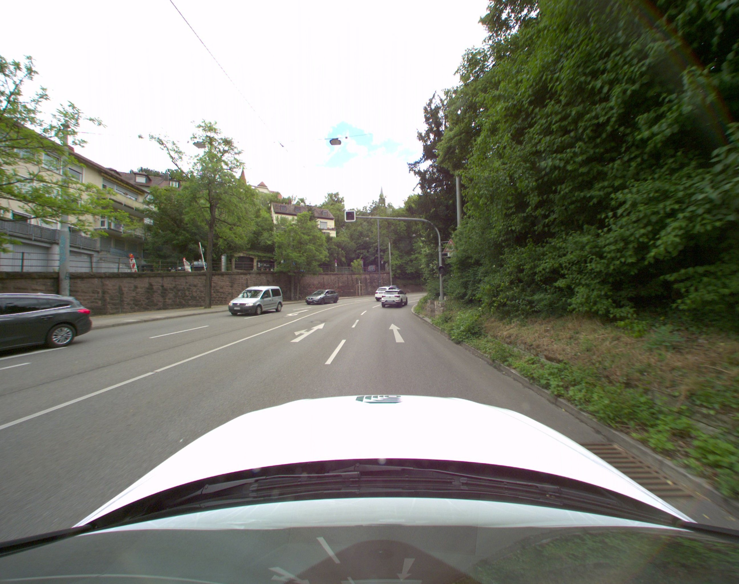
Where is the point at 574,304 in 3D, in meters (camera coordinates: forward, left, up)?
(5.20, -3.76, -0.27)

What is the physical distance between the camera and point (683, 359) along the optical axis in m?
3.12

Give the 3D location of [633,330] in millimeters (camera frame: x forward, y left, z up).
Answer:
(4074, -3810, -584)

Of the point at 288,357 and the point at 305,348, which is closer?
the point at 288,357

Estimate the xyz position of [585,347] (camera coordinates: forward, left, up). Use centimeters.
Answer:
(426, -325, -87)

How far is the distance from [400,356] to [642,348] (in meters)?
4.29

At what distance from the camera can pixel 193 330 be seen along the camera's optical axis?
36.2 ft

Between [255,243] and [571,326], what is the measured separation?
47663 mm

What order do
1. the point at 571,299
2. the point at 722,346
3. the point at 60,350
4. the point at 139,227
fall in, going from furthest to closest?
the point at 139,227 → the point at 60,350 → the point at 571,299 → the point at 722,346

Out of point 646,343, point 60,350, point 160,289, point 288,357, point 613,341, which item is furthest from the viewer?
point 160,289

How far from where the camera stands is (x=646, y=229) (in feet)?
12.1

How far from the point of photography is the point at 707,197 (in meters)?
2.81

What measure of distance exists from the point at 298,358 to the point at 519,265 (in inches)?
231

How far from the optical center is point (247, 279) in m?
28.8

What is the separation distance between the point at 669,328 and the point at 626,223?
61.7 inches

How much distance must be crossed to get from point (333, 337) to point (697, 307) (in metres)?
8.27

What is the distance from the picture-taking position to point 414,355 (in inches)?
261

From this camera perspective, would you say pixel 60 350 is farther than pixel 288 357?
Yes

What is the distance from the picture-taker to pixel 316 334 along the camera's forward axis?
33.0 ft

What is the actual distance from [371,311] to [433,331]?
9.84 m

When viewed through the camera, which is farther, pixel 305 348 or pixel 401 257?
pixel 401 257

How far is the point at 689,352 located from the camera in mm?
3236

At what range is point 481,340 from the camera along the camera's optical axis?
744cm
